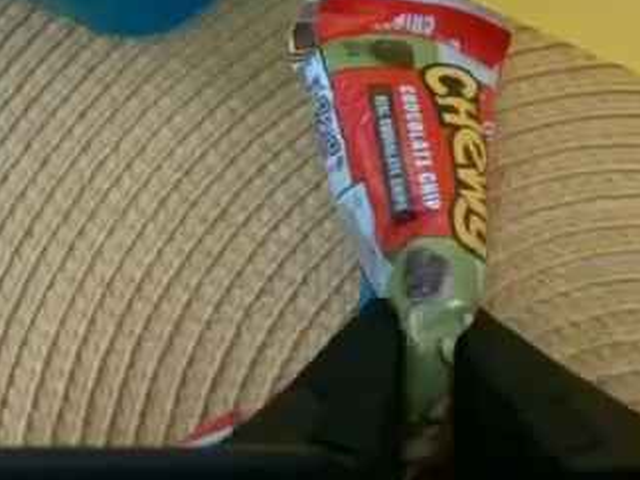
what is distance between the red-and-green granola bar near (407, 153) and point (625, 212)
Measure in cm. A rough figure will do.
5 cm
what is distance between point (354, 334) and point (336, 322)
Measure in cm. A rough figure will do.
3 cm
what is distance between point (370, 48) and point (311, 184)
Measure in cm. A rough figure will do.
3 cm
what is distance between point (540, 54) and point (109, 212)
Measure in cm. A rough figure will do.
9 cm
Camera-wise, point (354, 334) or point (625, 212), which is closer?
point (354, 334)
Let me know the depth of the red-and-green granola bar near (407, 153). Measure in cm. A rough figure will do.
10 cm
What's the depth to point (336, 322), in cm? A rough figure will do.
12 cm
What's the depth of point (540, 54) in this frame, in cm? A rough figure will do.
12 cm
